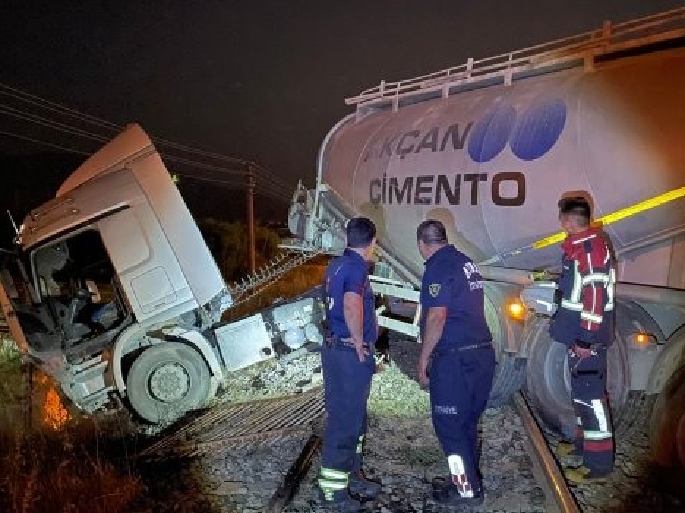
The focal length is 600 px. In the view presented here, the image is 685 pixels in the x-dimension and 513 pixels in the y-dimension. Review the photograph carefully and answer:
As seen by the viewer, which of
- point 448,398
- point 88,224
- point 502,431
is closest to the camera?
point 448,398

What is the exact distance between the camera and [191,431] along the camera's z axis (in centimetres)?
561

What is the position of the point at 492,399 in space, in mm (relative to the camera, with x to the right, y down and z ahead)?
(1374, 1314, 5477)

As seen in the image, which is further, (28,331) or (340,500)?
(28,331)

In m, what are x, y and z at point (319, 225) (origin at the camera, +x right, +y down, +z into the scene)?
(-0.32, -0.43, 8.41)

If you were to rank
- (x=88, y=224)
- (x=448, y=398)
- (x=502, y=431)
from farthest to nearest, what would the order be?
(x=88, y=224), (x=502, y=431), (x=448, y=398)

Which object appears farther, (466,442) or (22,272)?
(22,272)

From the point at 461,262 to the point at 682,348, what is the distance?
1.55 m

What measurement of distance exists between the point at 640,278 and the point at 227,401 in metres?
4.57

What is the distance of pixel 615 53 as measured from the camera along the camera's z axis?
4.71 m

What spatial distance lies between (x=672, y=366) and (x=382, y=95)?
5148 mm

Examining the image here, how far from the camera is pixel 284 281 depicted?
1980cm

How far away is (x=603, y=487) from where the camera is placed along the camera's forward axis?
386cm

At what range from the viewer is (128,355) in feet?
21.5

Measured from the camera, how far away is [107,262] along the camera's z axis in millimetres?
7140

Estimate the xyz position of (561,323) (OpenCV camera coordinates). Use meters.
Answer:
(1.42, 0.44, 3.88)

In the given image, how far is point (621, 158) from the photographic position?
4141mm

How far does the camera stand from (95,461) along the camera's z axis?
15.0ft

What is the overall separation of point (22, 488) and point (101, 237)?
9.29 ft

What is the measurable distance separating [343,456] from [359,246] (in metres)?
1.31

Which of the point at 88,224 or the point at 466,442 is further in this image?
the point at 88,224

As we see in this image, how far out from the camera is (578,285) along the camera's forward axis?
12.4 ft

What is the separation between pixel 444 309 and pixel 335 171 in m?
4.69
